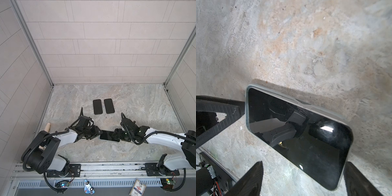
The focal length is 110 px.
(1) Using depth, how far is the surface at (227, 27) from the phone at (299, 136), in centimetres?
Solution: ~20.5 cm
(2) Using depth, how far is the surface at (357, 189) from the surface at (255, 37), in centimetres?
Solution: ~18.9 cm
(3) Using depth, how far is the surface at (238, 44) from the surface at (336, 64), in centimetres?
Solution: ~16.2 cm
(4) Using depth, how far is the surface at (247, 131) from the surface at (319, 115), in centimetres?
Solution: ~15.6 cm
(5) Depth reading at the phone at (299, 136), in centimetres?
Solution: ~12.6 cm
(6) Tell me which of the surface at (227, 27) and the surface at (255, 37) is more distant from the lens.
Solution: The surface at (227, 27)
